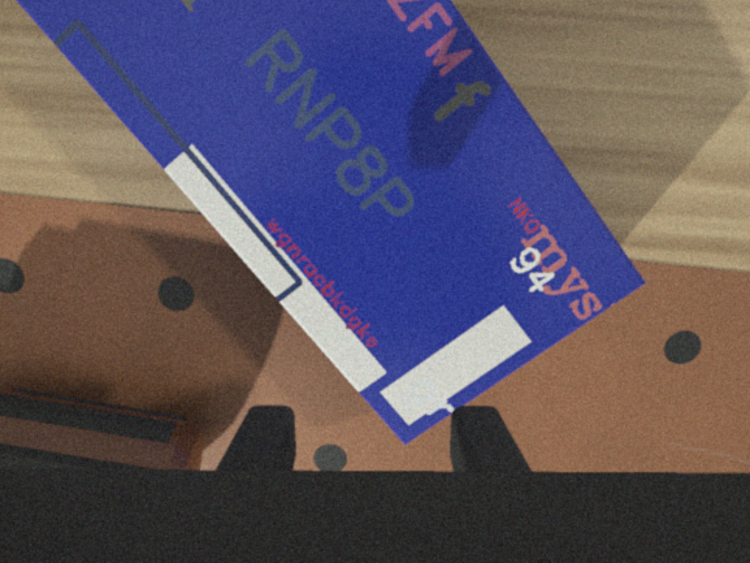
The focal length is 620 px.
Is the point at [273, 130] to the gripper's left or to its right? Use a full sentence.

Horizontally, the point at [273, 130] is offset from the gripper to the left.

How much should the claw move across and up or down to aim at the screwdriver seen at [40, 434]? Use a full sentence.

Pointing the fingers straight at the screwdriver seen at [40, 434] calls for a shift of 7.3 centimetres left and 1.6 centimetres down.

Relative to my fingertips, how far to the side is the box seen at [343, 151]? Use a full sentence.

I need to move sideways to line up with the box seen at [343, 151], and the move is 0.6 centimetres left.

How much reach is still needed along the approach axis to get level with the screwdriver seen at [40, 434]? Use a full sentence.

The screwdriver seen at [40, 434] lies ahead of the gripper tips, along the gripper axis, by 2.5 centimetres.

